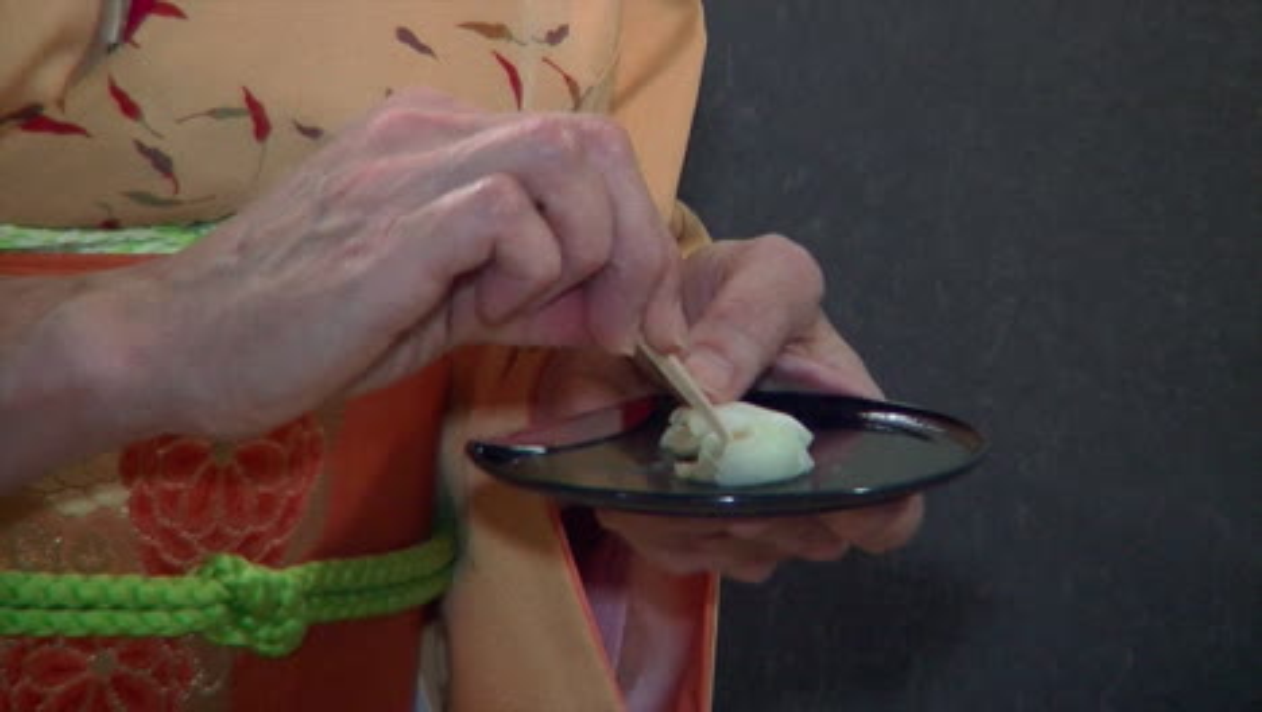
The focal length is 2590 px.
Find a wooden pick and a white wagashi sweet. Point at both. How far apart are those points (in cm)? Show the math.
Wooden pick: pixel (683, 387), depth ≈ 86.3 cm
White wagashi sweet: pixel (742, 451), depth ≈ 84.2 cm
Gap in the image plane ≈ 2.8 cm
Depth gap = 86.3 − 84.2 = 2.1 cm
Total distance = √(gap in the image plane² + depth gap²) = √(2.8² + 2.1²) = 3.5 cm
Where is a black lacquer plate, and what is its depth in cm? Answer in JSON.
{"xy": [651, 484], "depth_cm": 83.0}
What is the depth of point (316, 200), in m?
0.76
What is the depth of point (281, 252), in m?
0.76
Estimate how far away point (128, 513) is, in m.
0.85
